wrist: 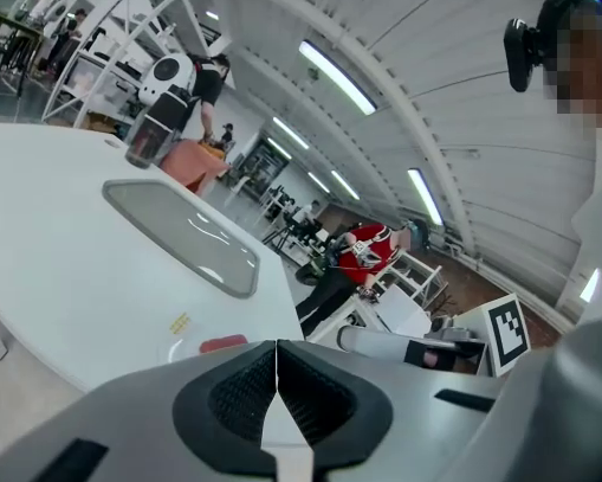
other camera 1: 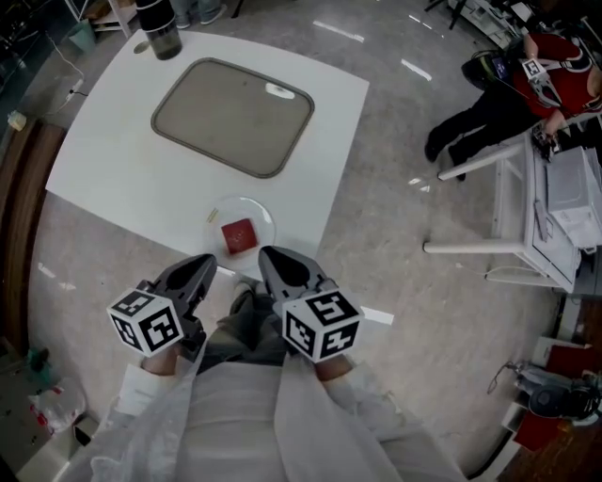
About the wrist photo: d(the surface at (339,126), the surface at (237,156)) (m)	3.00
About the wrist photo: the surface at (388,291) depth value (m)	1.28
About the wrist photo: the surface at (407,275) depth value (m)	3.52
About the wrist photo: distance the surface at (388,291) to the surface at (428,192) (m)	2.05
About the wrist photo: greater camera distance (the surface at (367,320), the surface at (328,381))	surface at (367,320)
